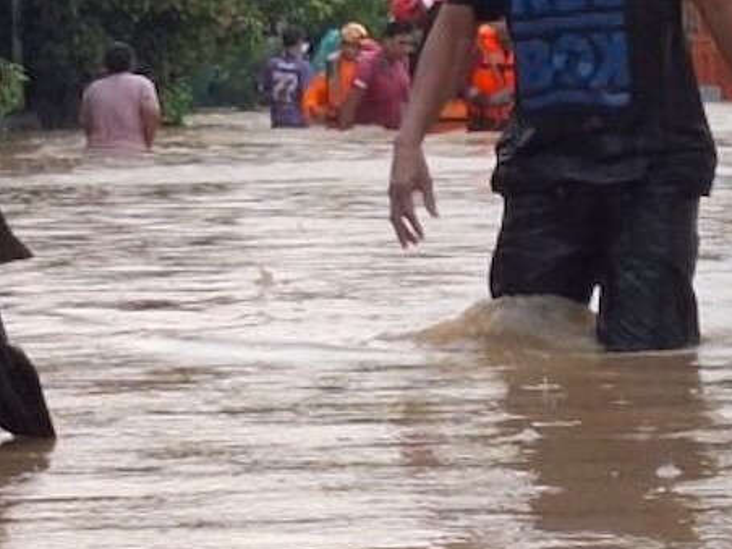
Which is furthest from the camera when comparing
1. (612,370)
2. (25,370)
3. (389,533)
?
(612,370)

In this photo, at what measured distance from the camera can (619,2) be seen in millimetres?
8173

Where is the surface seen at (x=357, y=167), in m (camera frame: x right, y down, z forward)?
(-0.06, -0.68, 23.16)

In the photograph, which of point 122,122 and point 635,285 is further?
point 122,122

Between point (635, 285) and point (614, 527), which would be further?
point (635, 285)

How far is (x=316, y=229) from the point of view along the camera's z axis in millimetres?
14832

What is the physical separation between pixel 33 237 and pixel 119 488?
347 inches

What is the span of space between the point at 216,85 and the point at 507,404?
59.0 metres

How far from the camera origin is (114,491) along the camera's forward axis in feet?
19.4

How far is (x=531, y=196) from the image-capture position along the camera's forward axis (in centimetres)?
840

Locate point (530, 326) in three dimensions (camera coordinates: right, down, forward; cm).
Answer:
(38, 12, 840)

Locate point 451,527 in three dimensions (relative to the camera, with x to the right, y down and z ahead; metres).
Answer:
(0.12, 0.37, 5.34)

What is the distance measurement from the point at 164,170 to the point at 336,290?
41.7 ft

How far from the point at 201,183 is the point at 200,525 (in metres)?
15.4

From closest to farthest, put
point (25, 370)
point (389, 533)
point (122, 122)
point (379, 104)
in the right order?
point (389, 533), point (25, 370), point (122, 122), point (379, 104)

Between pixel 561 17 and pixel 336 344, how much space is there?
3.74 feet

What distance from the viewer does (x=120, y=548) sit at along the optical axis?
5.17 metres

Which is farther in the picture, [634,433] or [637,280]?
[637,280]

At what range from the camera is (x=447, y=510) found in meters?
5.54

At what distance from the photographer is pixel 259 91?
214 feet

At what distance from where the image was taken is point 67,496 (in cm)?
584

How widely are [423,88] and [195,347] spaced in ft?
2.95

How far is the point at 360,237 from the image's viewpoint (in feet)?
46.1
